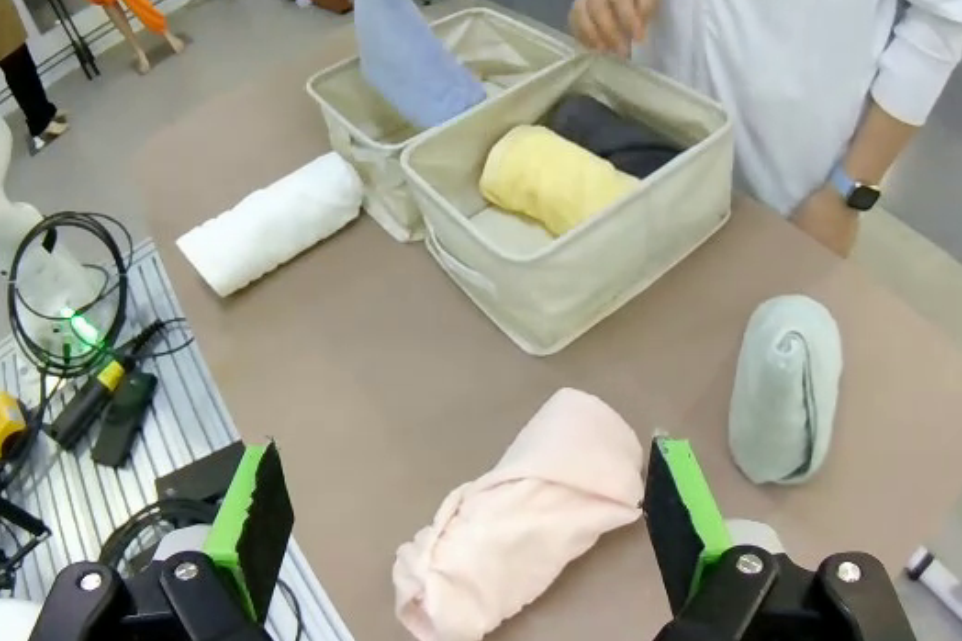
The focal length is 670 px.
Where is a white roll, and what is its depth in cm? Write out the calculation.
Location: (290, 215)
Endpoints: (197, 271), (357, 173)
Size in pixels = √((357 − 197)² + (271 − 173)²) = 188 px
Physical size ≈ 21.8 cm
Distance from the camera = focal length × physical size / size in pixels = 670 × 21.8 / 188 = 77.7 cm
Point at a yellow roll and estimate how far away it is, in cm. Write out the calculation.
Location: (538, 175)
Endpoints: (536, 219), (576, 145)
Size in pixels = √((576 − 536)² + (219 − 145)²) = 84 px
Physical size ≈ 8.9 cm
Distance from the camera = focal length × physical size / size in pixels = 670 × 8.9 / 84 = 71.0 cm
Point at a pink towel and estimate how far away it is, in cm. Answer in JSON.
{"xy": [564, 487], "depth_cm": 45.8}
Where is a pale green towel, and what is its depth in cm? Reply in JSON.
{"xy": [792, 349], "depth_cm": 36.2}
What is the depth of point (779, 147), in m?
0.69
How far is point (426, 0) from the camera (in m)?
3.15
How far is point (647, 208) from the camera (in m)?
0.57
